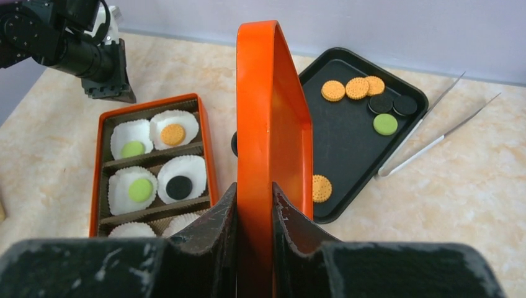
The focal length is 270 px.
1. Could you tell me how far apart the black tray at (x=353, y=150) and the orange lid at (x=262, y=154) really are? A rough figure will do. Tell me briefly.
They're about 0.43m apart.
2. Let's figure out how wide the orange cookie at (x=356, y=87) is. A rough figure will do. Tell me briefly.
I'd put it at 0.05m.
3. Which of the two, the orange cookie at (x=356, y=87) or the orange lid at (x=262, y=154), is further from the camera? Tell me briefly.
Farther: the orange cookie
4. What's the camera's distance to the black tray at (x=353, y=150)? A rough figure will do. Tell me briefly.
Around 0.51m.
